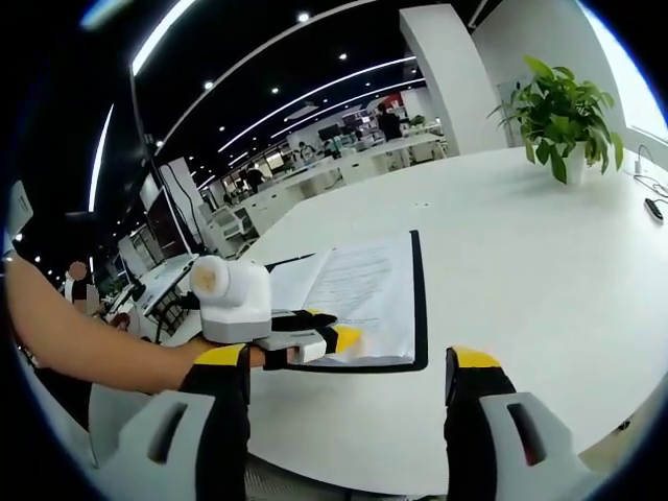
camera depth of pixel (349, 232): 594 millimetres.
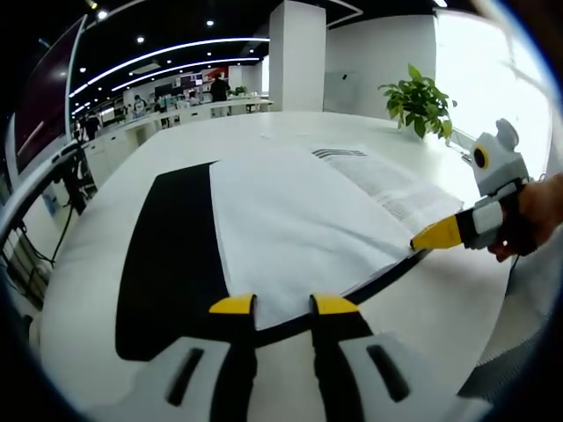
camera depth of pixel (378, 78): 2024 millimetres.
